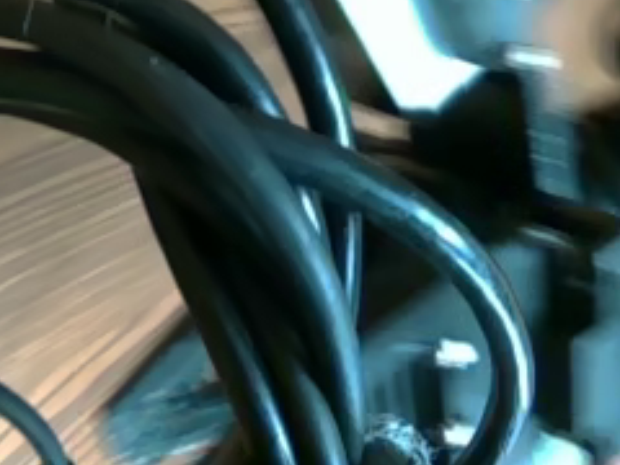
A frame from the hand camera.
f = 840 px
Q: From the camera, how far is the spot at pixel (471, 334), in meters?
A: around 0.176 meters
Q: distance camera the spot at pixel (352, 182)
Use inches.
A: around 3.3 inches
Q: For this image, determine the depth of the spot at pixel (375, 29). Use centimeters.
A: around 17.4 centimeters
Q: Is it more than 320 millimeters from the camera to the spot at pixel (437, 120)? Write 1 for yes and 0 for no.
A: 0
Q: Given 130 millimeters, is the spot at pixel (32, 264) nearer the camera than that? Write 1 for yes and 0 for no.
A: 0
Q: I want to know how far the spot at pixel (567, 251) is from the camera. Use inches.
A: around 7.1 inches
